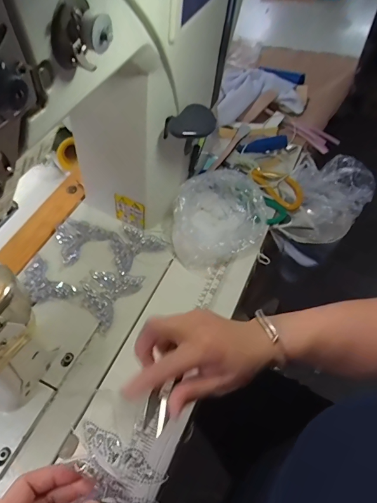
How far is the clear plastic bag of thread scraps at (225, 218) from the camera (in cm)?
53.4
